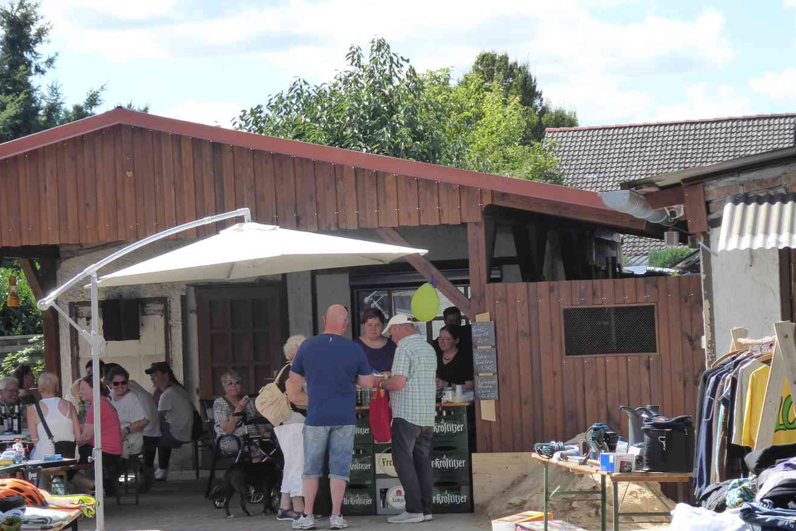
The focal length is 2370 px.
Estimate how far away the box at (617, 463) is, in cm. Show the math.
Edges: (599, 462), (635, 462)
Real span ≈ 22.1 cm
Span in the image = 635 - 599 = 36 px
Depth = focal length · real span / span in the image = 2370 · 22.1 / 36 = 1454.9 cm
